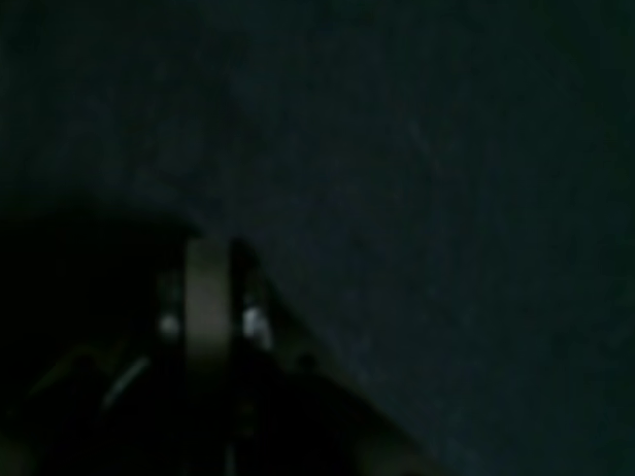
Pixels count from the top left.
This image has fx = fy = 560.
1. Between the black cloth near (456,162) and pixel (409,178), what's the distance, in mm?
16 mm.
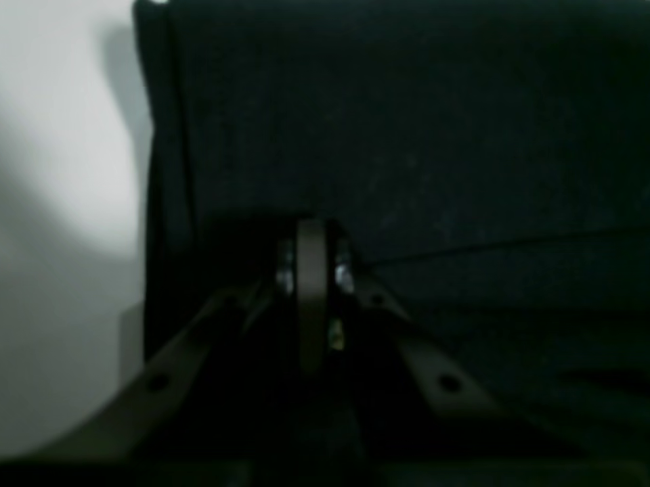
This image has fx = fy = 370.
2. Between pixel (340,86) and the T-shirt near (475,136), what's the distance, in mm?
51 mm.
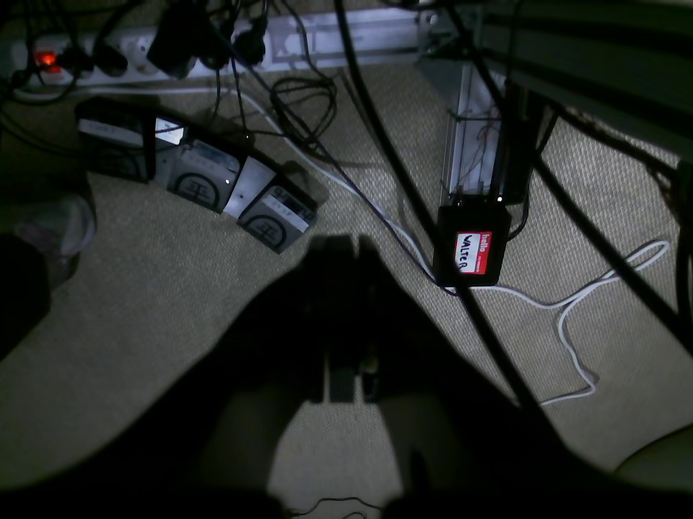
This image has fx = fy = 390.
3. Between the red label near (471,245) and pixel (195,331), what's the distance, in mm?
581 mm.
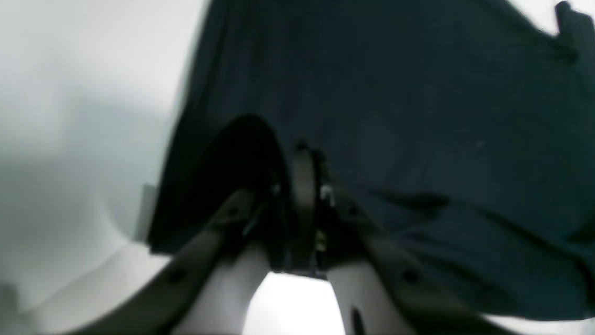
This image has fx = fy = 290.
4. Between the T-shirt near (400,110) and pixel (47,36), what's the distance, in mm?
220 mm.
